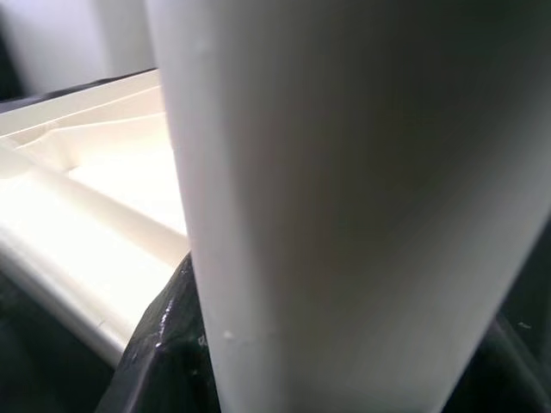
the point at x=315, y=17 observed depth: 0.041 m
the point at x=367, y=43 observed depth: 0.042 m
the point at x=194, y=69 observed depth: 0.050 m
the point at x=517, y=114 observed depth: 0.047 m
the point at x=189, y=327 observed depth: 0.060 m
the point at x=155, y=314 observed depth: 0.062 m
